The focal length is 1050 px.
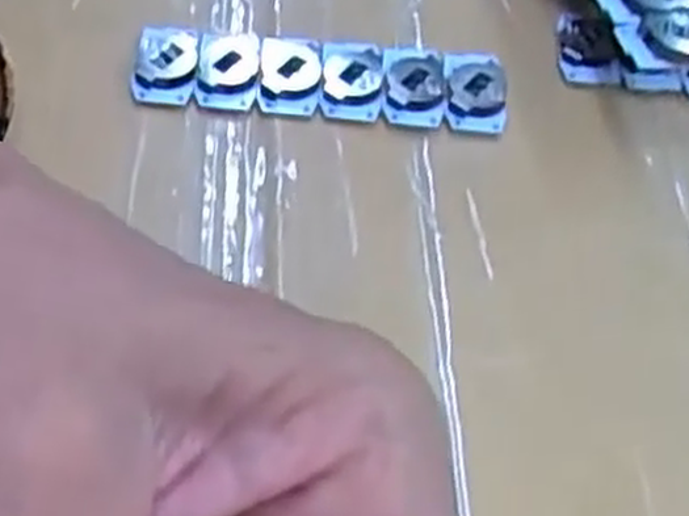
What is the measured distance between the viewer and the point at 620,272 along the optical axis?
0.282 meters

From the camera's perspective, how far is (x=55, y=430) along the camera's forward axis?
0.120 m

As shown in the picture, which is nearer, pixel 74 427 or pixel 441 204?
pixel 74 427

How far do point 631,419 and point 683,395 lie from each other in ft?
0.052

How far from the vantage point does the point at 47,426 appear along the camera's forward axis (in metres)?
0.119

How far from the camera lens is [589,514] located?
9.58 inches

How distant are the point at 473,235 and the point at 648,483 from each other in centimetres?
7.6

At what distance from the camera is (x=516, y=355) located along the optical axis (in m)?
0.266

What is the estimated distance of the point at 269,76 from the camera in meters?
0.299

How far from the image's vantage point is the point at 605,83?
321 mm

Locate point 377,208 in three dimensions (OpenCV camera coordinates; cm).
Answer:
(0.9, -1.4, 28.5)

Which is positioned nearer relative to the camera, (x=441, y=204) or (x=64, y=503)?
(x=64, y=503)

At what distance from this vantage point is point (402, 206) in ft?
0.938

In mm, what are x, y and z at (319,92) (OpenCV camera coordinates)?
(-7, -48, 300)

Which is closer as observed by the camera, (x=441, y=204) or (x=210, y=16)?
(x=441, y=204)

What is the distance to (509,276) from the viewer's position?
0.914 feet

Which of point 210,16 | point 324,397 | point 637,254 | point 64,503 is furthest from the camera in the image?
point 210,16

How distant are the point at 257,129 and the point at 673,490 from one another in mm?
142

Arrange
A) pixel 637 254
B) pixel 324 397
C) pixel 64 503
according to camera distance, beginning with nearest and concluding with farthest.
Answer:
pixel 64 503 → pixel 324 397 → pixel 637 254

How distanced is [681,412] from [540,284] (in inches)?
1.79

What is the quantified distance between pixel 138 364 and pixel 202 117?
0.558ft

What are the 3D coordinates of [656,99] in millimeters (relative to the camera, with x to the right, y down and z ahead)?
(93, -47, 317)
